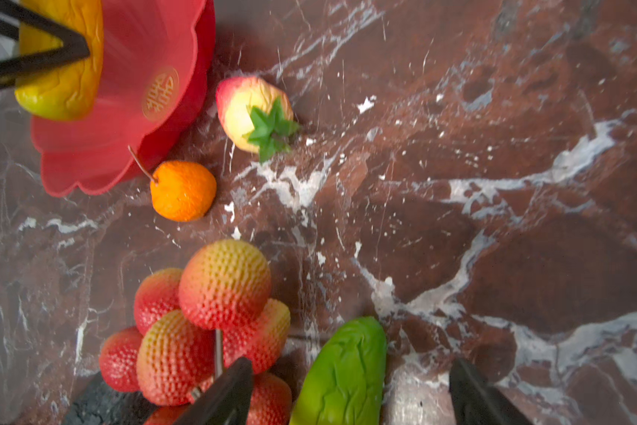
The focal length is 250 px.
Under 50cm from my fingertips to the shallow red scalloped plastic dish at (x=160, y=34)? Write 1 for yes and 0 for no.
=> 1
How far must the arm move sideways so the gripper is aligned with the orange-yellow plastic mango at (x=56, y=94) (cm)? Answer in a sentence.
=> Compared with the fingertips, the orange-yellow plastic mango at (x=56, y=94) sits off to the side by 23.8cm left.
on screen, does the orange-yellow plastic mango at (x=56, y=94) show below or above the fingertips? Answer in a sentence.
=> In the photo, the orange-yellow plastic mango at (x=56, y=94) is above the fingertips.
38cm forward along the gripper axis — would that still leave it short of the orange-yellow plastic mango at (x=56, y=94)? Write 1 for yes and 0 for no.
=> 0
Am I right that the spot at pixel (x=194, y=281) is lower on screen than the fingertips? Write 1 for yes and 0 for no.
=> 0.
